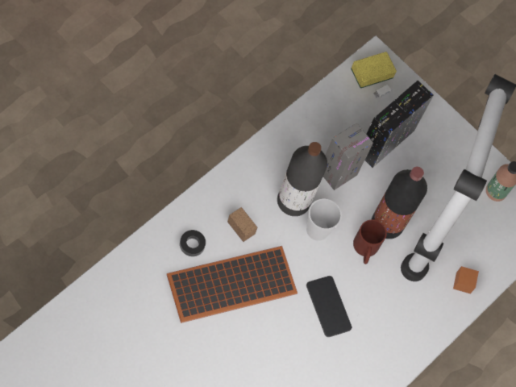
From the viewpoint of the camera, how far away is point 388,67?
3.461 meters

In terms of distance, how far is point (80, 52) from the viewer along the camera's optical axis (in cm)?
411.2

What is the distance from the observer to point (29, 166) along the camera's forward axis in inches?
154.58

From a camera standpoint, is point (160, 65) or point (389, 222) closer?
point (389, 222)

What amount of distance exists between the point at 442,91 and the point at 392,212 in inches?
46.21

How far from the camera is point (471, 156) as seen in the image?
9.433ft

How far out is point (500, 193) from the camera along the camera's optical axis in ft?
10.947

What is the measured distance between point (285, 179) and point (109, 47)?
1.189 m

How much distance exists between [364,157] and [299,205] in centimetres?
20.7

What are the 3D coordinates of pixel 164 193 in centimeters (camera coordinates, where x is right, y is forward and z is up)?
(-28.8, 395.1, 0.1)

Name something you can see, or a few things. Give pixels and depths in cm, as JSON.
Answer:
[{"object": "box", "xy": [397, 122], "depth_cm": 320.5}, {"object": "mug", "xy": [369, 239], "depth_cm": 328.5}]

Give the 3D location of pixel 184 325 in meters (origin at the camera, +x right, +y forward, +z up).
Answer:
(-0.179, 3.128, -0.320)

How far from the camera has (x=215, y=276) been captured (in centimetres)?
317.3

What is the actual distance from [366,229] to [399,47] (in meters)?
1.181

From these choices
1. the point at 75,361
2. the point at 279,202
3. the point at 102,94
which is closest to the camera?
the point at 75,361

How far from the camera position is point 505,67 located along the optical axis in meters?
4.307

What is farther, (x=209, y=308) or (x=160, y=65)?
(x=160, y=65)

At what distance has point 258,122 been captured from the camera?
4.095 metres
